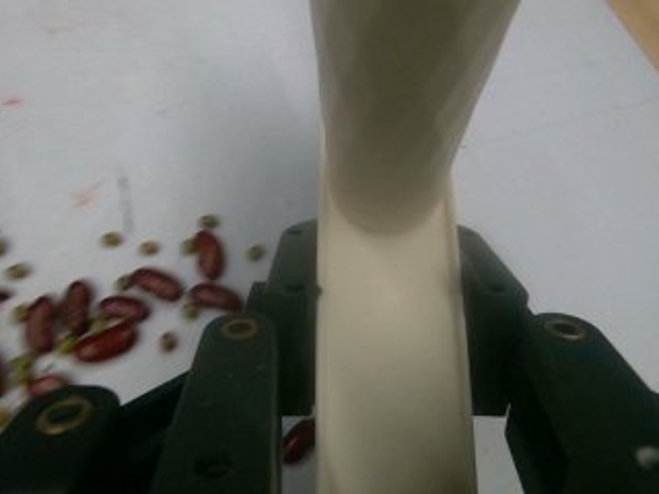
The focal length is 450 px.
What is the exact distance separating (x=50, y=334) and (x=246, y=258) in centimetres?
6.0

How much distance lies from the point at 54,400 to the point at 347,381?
0.146 feet

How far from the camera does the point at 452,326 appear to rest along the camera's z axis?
0.273ft

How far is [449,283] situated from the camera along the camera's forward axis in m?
0.088

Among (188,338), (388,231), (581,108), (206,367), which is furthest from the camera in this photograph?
(581,108)

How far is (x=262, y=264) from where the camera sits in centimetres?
15.2

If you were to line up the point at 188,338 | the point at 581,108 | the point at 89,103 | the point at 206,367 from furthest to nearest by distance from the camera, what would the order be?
the point at 581,108, the point at 89,103, the point at 188,338, the point at 206,367

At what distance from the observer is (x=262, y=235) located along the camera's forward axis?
0.511ft

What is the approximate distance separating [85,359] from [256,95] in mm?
112

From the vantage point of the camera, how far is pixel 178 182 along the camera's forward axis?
156 mm

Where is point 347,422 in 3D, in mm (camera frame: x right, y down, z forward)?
(3, 30, 76)

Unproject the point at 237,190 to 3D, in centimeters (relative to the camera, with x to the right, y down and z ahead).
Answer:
(-3.2, -2.0, 16.0)

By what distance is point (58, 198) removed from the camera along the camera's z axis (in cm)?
14.4

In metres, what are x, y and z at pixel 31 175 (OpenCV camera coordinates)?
(-0.095, -0.023, 0.145)

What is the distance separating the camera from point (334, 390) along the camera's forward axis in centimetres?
7.9

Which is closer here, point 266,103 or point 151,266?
point 151,266

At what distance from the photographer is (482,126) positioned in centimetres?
20.1

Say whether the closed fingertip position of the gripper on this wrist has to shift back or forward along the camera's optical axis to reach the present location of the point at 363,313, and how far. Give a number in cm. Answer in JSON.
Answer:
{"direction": "back", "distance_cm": 2.7}

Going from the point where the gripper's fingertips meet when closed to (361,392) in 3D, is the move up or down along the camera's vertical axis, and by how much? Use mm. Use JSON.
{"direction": "down", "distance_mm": 19}

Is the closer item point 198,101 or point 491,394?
point 491,394

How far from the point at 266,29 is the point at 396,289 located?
0.151m

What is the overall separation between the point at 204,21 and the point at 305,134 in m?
0.066

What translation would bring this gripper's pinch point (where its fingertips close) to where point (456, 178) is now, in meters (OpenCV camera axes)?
(0.042, -0.035, 0.074)

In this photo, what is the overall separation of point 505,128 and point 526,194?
0.034 meters

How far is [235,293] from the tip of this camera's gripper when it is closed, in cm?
5.4

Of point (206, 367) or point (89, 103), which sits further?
point (89, 103)

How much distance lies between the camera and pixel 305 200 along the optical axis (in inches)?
6.50
